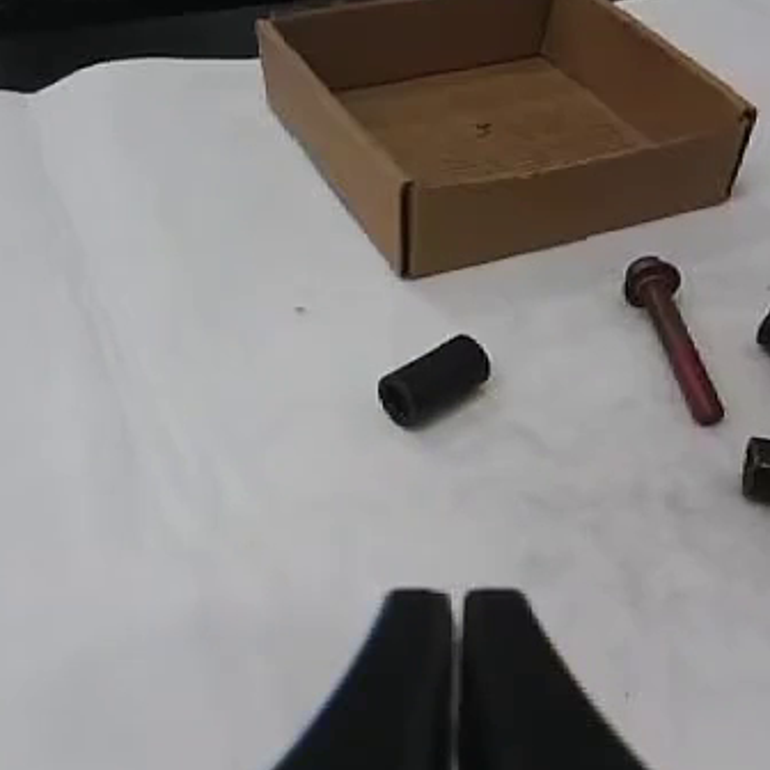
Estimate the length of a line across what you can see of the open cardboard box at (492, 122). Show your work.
True size ≈ 17.4 cm
Edge pixels: (305, 152), (730, 86)
Apparent size = √((730 − 305)² + (152 − 86)²) = 430 px
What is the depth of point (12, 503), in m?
0.324
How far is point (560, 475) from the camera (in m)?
0.340
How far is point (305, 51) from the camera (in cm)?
50.8
